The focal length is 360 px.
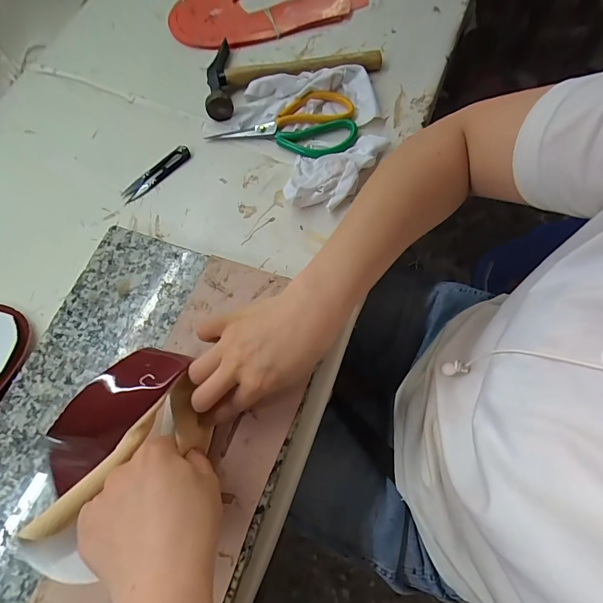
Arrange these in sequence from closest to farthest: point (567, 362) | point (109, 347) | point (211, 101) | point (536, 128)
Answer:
point (567, 362) < point (536, 128) < point (109, 347) < point (211, 101)

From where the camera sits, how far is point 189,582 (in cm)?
17.6

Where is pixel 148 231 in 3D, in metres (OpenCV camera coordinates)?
(-0.186, -0.085, 0.438)

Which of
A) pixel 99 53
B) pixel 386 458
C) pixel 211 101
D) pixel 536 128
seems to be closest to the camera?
pixel 536 128

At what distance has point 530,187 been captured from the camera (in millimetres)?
264

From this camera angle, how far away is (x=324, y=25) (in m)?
0.55

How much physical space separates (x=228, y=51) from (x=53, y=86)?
0.846 feet

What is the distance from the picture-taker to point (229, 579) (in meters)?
0.29

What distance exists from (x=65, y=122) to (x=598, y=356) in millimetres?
638

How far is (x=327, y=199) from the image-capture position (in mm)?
421

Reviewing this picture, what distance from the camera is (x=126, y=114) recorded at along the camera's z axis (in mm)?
504

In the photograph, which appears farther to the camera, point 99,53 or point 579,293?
point 99,53

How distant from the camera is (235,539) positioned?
296 mm

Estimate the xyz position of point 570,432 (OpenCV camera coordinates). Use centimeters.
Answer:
(15.4, 7.5, 20.7)

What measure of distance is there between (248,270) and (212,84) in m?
0.28

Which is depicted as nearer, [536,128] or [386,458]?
[536,128]

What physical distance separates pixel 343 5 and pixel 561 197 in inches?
19.49

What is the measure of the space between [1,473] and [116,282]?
0.20 meters

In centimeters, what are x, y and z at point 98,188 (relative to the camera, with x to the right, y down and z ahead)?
(-26.2, -14.6, 46.5)

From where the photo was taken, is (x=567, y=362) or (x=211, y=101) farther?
(x=211, y=101)

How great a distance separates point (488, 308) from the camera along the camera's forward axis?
41.2cm

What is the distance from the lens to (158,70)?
0.58m

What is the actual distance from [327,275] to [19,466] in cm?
33.0
